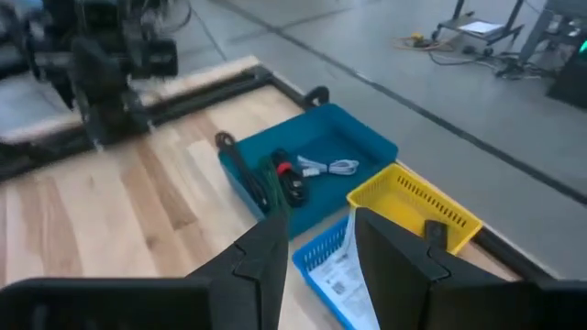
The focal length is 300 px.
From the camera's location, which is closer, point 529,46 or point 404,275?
point 404,275

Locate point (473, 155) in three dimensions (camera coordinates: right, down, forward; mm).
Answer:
(1107, -72, 1821)

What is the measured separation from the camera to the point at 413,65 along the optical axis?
2669mm

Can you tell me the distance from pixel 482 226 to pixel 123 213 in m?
0.570

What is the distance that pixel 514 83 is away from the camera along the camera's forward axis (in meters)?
2.407

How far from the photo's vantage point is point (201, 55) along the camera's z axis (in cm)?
281.6

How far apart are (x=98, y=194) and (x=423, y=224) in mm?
551

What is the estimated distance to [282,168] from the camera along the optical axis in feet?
1.709

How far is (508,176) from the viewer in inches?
66.60

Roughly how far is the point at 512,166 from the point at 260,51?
2.269 m

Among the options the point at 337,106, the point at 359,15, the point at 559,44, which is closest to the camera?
the point at 337,106

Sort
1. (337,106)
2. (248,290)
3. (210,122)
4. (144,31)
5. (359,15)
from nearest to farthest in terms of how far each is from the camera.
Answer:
(248,290), (144,31), (337,106), (210,122), (359,15)

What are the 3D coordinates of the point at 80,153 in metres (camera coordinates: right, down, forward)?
(-0.433, -0.027, 0.598)

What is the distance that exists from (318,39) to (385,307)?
327.9 centimetres

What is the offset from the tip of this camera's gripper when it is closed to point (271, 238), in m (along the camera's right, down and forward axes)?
(-0.016, 0.000, -0.031)

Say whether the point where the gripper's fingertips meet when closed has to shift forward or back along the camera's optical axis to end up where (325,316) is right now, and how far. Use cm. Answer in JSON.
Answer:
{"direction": "forward", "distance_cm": 26.6}

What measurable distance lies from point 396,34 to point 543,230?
2.441 m

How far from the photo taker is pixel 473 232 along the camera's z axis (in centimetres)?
39.0

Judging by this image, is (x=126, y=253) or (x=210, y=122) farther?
(x=210, y=122)

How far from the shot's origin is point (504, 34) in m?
2.835

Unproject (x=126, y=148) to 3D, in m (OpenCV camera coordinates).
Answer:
(-0.345, -0.039, 0.609)

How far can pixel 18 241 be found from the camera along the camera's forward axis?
459 millimetres

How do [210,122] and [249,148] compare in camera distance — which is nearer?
[249,148]

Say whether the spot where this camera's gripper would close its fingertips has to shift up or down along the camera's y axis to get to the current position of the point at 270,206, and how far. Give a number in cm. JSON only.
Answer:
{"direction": "down", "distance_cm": 4.7}

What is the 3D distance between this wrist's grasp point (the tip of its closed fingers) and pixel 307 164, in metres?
0.444

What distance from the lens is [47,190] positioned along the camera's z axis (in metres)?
0.531

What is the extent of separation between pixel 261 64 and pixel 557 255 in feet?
5.063
